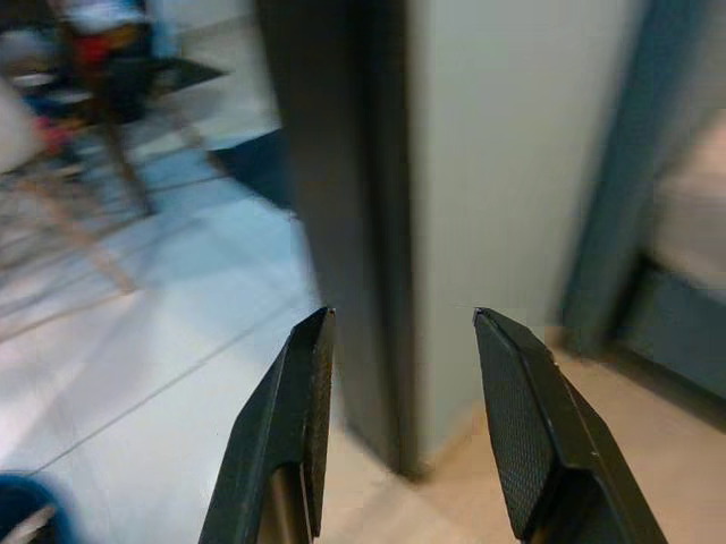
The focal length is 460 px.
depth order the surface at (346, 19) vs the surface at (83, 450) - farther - The surface at (83, 450).
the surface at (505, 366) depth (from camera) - 3.5 in.
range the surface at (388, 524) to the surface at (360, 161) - 25.7 in.
